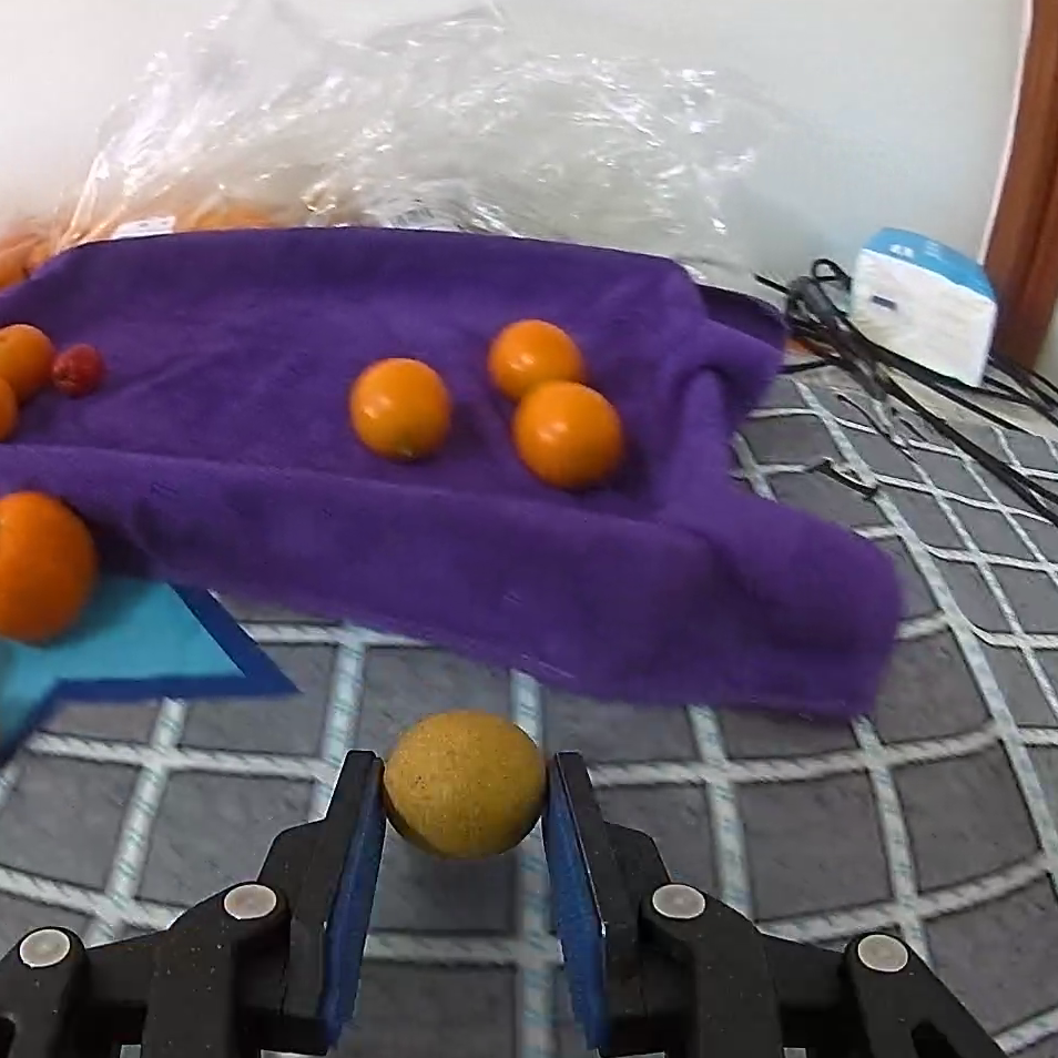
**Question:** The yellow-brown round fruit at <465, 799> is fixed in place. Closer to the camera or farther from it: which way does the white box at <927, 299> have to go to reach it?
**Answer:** closer

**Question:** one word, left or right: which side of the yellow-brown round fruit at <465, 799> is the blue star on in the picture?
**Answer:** left

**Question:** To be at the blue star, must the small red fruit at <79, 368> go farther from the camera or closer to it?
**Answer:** closer

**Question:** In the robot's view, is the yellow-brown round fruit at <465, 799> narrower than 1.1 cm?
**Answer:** no

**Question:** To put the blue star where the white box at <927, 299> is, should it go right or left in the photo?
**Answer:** right

